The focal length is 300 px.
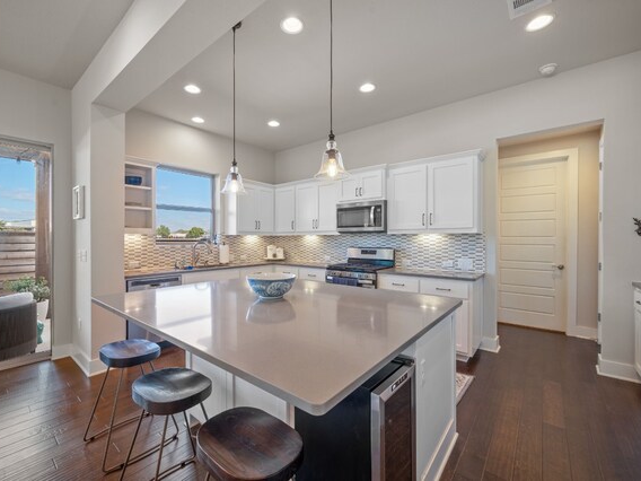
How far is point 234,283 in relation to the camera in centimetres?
252

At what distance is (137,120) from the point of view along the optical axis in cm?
382

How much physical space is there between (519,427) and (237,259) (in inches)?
165

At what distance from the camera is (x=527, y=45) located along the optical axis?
2.72 meters

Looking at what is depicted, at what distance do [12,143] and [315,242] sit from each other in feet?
13.1

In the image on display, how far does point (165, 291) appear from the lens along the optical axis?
6.96 feet

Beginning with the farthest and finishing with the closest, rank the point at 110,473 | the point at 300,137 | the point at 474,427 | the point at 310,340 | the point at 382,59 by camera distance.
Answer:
the point at 300,137 > the point at 382,59 > the point at 474,427 > the point at 110,473 > the point at 310,340

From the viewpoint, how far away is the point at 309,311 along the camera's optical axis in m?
1.60

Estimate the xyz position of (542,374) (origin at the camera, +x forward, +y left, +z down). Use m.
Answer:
(3.01, -2.13, 1.29)

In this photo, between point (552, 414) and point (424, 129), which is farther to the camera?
point (424, 129)

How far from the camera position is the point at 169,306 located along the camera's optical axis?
1669 millimetres

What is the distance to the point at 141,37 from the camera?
2010 millimetres

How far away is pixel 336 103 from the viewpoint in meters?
3.76

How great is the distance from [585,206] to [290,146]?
14.6ft

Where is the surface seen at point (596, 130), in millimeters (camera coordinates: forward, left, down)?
(3987, -3488, -1396)

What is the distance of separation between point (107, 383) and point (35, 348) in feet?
3.97

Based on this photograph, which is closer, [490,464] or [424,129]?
[490,464]

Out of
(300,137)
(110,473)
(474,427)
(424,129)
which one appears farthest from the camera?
(300,137)

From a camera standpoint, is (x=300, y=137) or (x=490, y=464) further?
(x=300, y=137)

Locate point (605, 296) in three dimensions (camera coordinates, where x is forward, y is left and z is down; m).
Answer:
(3.01, -2.72, 0.54)

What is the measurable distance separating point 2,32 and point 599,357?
19.9 ft

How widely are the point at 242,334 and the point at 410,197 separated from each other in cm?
318

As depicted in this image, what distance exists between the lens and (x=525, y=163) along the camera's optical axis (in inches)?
179
